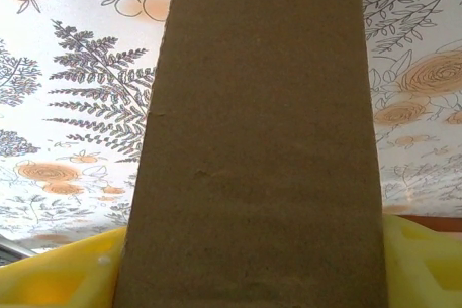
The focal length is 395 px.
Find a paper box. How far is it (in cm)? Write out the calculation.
Pixel: (260, 156)
Edge pixels: (142, 146), (375, 146)
Size in the image = 375 - 142 = 233 px
Real size ≈ 5.1 cm
Distance from the camera = focal length × real size / size in the image = 395 × 5.1 / 233 = 8.6 cm
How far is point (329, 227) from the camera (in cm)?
8.0
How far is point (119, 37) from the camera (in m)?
0.144
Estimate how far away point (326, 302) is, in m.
0.074
